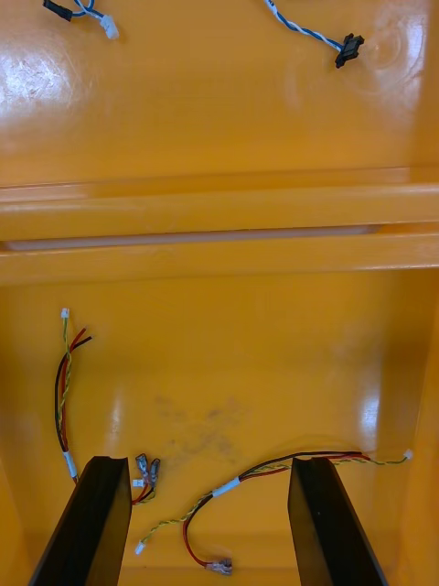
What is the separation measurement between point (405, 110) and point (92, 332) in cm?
21.3

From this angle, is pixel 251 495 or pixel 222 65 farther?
pixel 251 495

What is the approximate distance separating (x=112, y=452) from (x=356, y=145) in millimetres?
251

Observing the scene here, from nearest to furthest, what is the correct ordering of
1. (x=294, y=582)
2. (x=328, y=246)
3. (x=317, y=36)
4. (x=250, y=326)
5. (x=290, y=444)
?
(x=328, y=246), (x=317, y=36), (x=250, y=326), (x=290, y=444), (x=294, y=582)

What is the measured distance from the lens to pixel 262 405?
0.239 metres

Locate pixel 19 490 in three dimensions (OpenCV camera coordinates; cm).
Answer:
(-14.7, 15.1, 27.2)

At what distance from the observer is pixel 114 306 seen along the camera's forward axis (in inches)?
8.63

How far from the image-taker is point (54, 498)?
27.3 centimetres

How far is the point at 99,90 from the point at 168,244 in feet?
0.329

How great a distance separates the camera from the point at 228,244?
0.460 ft

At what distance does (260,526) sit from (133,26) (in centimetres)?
33.3

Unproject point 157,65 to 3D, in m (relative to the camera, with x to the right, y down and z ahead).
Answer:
(-0.027, -0.112, 0.176)

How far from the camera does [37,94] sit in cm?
18.2

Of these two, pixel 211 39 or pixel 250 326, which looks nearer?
pixel 211 39

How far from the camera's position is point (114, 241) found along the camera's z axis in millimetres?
143

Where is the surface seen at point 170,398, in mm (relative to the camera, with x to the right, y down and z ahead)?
(-27, 70, 240)

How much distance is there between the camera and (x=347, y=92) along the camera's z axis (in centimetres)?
17.8

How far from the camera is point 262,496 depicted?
265 mm

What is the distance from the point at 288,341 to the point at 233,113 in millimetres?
134

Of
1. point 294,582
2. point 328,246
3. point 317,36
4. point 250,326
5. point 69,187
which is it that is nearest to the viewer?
point 328,246

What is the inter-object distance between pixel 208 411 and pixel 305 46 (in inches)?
8.48

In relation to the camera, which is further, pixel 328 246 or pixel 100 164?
pixel 100 164

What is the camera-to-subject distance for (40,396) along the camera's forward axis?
9.55 inches
